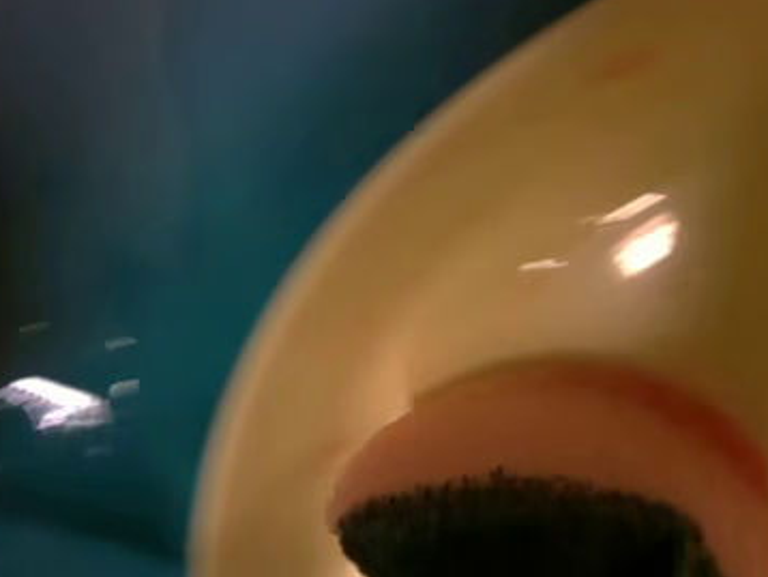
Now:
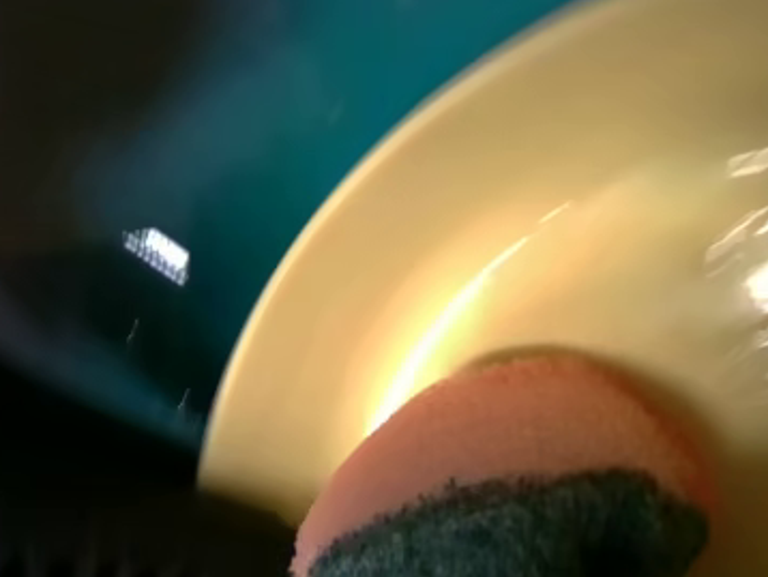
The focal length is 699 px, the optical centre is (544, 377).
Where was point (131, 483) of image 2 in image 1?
moved
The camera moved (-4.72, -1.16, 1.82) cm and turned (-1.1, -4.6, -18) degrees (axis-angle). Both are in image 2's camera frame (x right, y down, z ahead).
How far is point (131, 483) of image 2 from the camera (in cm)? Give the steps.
Same point in image 1: it moved, so can't triangulate
Depth by eye: about 8.3 cm
